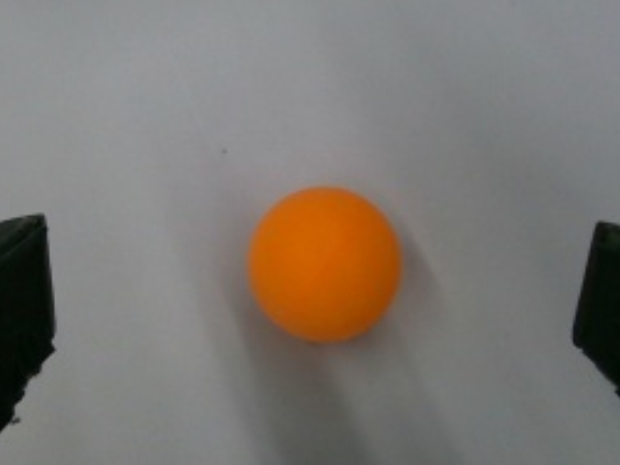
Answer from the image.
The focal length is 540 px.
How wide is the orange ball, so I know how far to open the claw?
3.7 centimetres or so.
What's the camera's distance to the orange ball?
Somewhere near 12.6 centimetres.
